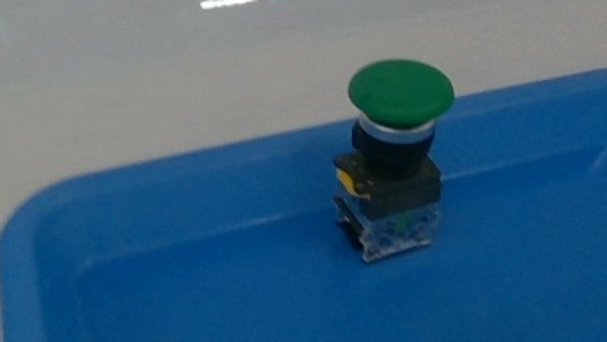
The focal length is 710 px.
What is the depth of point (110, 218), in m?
0.293
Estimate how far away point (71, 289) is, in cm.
28.8
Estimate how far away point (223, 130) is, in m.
0.378
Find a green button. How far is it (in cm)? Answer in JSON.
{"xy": [402, 93], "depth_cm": 25.5}
